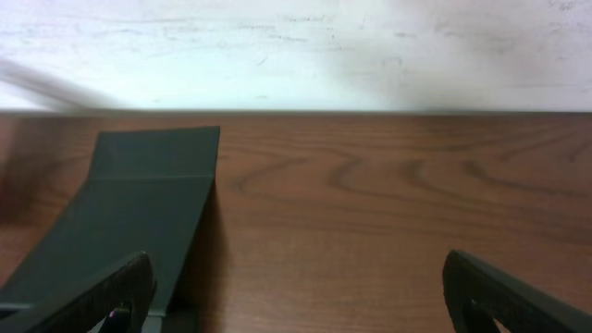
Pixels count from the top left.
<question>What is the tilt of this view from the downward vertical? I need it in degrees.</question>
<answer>21</answer>
